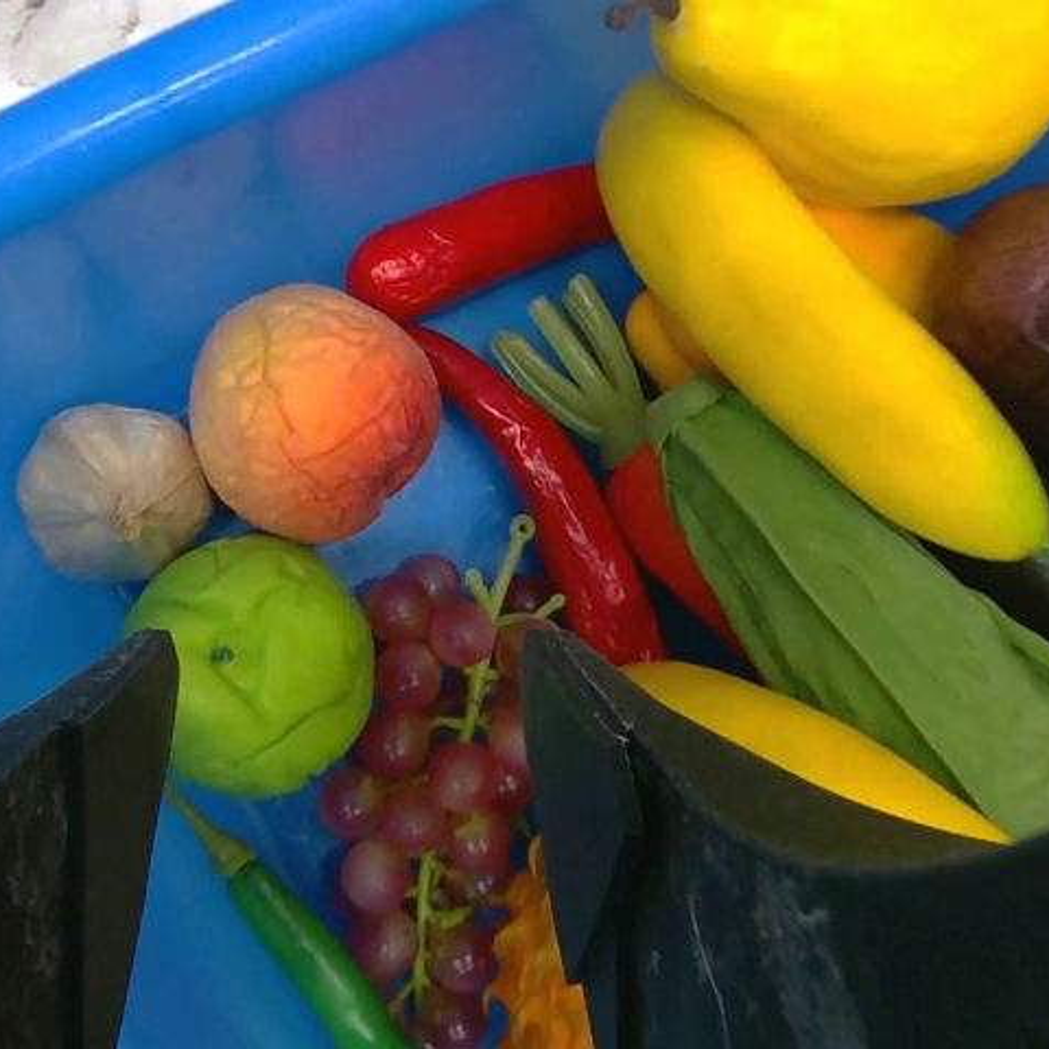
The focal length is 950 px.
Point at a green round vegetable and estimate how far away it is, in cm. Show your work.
Location: (261, 617)
Edge pixels: (217, 542), (301, 784)
Apparent size = sqrt((301 - 217)^2 + (784 - 542)^2) = 256 px
Physical size: about 6.2 cm
Depth = focal length * physical size / apparent size = 950 * 6.2 / 256 = 23.0 cm
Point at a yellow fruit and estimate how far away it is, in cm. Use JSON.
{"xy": [827, 355], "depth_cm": 20.1}
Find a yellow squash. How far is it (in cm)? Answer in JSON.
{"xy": [744, 711], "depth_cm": 21.1}
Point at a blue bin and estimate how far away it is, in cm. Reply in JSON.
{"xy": [3, 285], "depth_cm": 17.5}
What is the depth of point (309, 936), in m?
0.251
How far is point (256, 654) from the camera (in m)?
0.218
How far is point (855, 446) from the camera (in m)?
0.203
